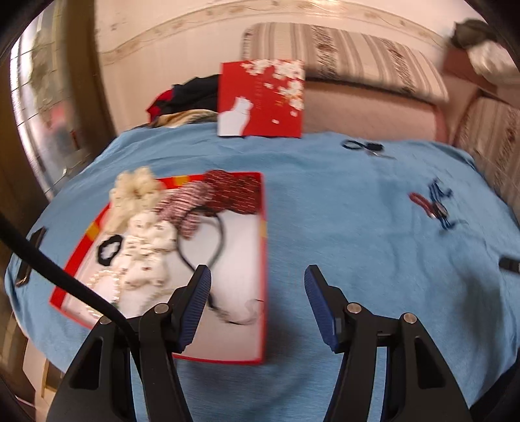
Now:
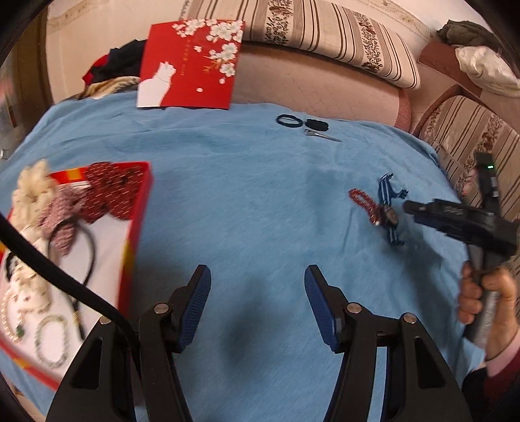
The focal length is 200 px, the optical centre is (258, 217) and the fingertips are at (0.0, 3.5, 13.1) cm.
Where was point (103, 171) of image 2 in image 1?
[220, 176]
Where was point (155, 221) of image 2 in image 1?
[273, 216]
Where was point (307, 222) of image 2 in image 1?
[385, 215]
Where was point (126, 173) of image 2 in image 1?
[243, 179]
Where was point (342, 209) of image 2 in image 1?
[406, 207]
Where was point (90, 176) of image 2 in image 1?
[210, 178]
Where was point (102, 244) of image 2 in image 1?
[229, 230]
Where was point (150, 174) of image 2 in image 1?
[263, 181]
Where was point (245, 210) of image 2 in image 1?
[341, 208]
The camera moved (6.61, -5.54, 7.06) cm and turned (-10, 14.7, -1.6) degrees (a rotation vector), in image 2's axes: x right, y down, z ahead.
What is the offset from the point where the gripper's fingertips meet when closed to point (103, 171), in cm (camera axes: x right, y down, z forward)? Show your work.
Same point in image 1: (220, 176)
Lens distortion: too large to triangulate
Depth by eye: about 18.5 cm
Right of the camera: about -19.0 cm
Down from the camera: about -5.7 cm
From the fingertips = (right, down, depth) - fingertips = (-19.0, -5.7, 18.5) - (0.0, 3.5, 13.1) = (-19.0, -9.2, 5.4) cm
Would the fingertips close on that exact spot? no
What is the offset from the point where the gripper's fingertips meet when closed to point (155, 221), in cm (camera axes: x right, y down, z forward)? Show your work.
Same point in image 1: (273, 216)
Lens distortion: too large to triangulate
Depth by eye: about 20.3 cm
Right of the camera: about -11.6 cm
Down from the camera: about 0.4 cm
From the fingertips = (right, down, depth) - fingertips = (-11.6, 0.4, 20.3) - (0.0, 3.5, 13.1) = (-11.6, -3.1, 7.2) cm
Would the fingertips close on that exact spot? no
